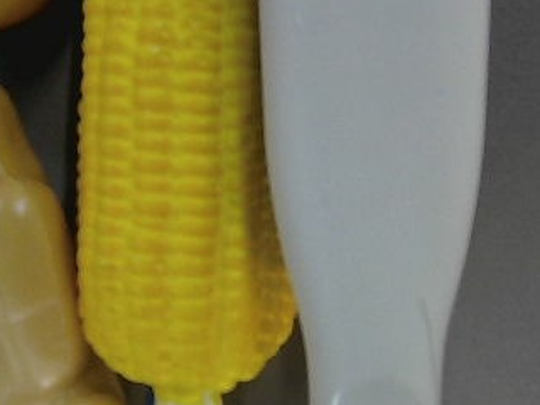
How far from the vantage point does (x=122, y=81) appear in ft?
0.491

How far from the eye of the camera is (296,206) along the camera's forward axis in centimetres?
12.8

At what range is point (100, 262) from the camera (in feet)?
0.512

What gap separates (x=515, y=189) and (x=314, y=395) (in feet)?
0.291

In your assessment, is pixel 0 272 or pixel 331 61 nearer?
pixel 331 61

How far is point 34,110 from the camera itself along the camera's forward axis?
199mm

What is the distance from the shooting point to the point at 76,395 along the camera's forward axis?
17.0cm

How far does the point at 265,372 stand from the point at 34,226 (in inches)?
2.83

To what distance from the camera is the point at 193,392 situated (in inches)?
6.36

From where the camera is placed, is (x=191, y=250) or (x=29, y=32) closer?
(x=191, y=250)

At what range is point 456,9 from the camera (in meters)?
0.121

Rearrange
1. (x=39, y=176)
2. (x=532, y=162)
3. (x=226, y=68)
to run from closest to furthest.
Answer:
(x=226, y=68) → (x=39, y=176) → (x=532, y=162)

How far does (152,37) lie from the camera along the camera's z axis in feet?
0.483

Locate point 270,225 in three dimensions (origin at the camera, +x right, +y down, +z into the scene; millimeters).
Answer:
(0, 5, 154)

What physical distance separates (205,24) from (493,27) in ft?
0.261

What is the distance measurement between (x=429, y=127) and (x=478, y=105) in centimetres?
1.1

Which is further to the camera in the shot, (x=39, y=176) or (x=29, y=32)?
(x=29, y=32)

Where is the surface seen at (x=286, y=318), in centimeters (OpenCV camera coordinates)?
(0.3, 2.4, 16.1)

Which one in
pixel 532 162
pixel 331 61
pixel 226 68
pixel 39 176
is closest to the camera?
pixel 331 61

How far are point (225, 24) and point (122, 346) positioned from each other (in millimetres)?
66

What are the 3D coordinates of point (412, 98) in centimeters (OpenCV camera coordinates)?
(2.2, -1.6, 12.2)

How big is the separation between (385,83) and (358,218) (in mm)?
22

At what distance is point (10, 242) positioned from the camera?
0.538ft
